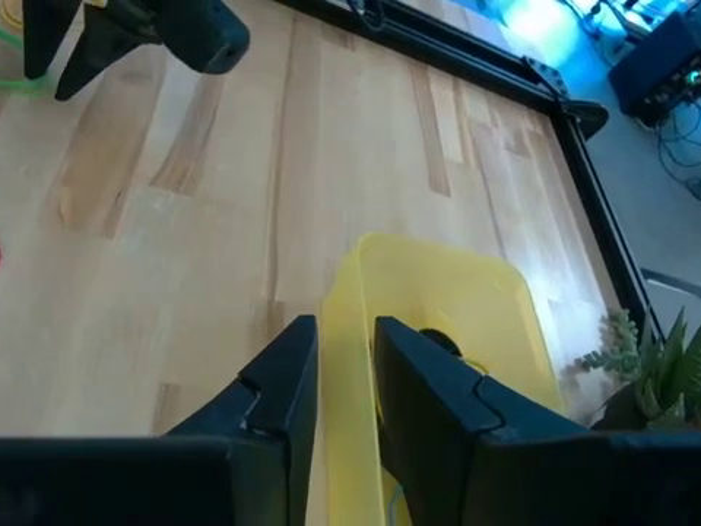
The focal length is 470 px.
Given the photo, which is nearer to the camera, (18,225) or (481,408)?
(481,408)

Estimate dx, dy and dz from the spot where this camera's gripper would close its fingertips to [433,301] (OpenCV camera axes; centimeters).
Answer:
(5.6, 0.9, 23.4)

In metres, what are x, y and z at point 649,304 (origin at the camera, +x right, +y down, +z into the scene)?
(0.275, 0.038, 0.461)

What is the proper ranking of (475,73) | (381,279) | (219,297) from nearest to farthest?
(219,297)
(381,279)
(475,73)

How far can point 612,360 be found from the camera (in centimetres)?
38.9

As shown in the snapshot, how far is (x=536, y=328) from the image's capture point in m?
0.30

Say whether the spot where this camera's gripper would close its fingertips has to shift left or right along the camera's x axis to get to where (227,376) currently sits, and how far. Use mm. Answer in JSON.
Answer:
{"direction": "left", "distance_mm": 71}

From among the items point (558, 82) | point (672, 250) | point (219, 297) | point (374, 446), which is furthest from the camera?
point (672, 250)

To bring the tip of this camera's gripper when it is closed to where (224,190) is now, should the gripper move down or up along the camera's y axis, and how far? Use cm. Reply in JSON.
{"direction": "up", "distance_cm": 6.9}

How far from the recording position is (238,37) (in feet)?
0.94

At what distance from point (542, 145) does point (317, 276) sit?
1.248ft

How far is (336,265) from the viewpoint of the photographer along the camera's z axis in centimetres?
34.2

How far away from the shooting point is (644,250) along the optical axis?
7.605 feet

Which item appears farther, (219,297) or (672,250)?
(672,250)

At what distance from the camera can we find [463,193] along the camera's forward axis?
1.492 feet

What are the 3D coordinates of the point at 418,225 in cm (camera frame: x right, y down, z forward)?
(5.6, -3.1, 40.3)

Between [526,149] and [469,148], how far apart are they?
9.2cm

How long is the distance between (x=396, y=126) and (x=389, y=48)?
0.13 metres

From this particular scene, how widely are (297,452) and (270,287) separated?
0.25 metres

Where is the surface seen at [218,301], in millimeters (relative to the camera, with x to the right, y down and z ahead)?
(-81, 23, 285)

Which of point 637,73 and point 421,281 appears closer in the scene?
point 421,281

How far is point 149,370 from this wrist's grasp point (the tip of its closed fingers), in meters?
0.18

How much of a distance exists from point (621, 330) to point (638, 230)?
7.486ft

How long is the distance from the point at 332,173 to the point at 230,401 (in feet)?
1.11

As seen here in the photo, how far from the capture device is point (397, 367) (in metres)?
0.09

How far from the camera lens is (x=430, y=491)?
0.08 m

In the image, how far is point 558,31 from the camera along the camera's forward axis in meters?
3.44
